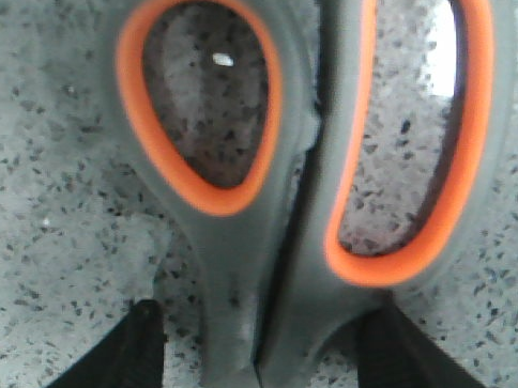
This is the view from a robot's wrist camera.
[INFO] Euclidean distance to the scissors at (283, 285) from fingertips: 0.013 m
